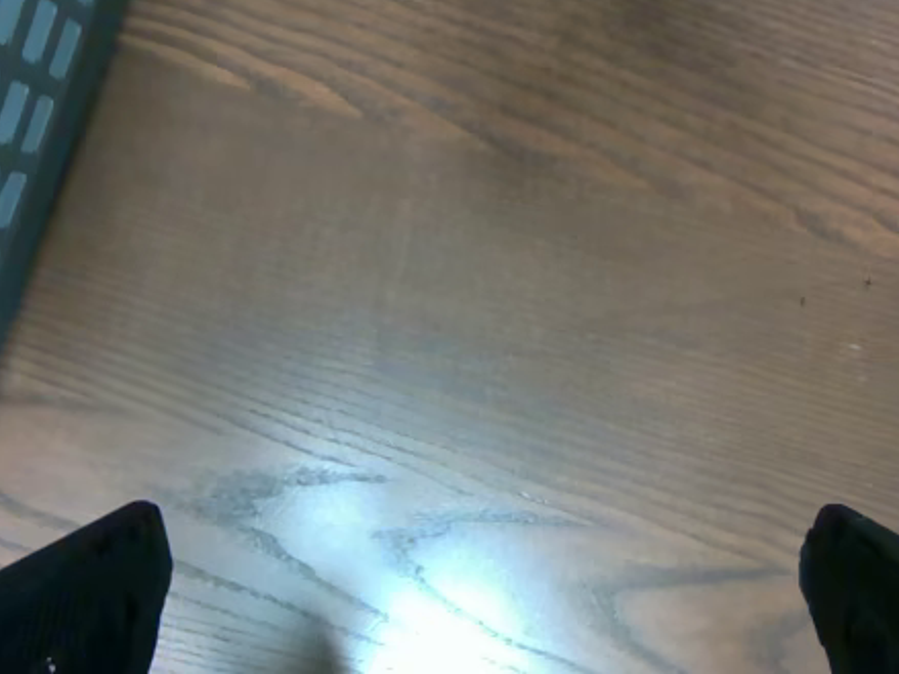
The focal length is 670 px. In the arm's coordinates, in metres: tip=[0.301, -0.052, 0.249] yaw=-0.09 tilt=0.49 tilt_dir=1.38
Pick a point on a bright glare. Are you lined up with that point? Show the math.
Bright glare: at (418, 623)
Where the gripper would land: (454, 382)
Gap right in the image ≈ -0.017 m
Gap up in the image ≈ -0.132 m
Image right, in the arm's axes = (cos(yaw), sin(yaw)) = (cos(-0.09), sin(-0.09)) = (0.996, -0.090)
Image up, in the arm's axes = (-sin(yaw), cos(yaw)) = (0.090, 0.996)
Move = gap right · image right + gap up · image up = -0.017 · (0.996, -0.090) + (-0.132) · (0.090, 0.996) = (-0.029, -0.130) m
New position = tip + move = (0.301, -0.052) + (-0.029, -0.130) = (0.272, -0.182) m
Distance to move = √((-0.029)² + (-0.130)²) = 0.133 m
Lined up (within 0.02 m)? 0.133 ≥ 0.02, so no
